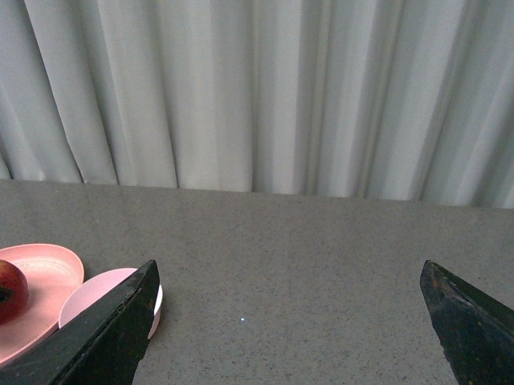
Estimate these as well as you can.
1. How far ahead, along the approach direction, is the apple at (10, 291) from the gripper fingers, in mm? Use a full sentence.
The approach depth from the fingertips to the apple at (10, 291) is about 208 mm.
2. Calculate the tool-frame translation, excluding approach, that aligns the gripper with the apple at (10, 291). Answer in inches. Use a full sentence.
To center the apple at (10, 291) on the tool axis, the gripper moves 13 in left and 9 in down.
